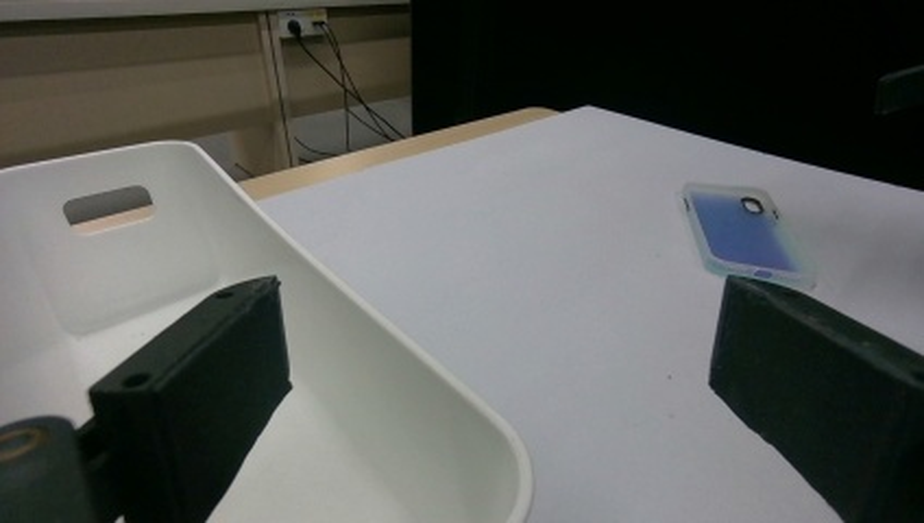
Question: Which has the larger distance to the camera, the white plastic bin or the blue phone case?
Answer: blue phone case

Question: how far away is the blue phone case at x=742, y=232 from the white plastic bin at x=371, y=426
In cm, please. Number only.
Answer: 35.5

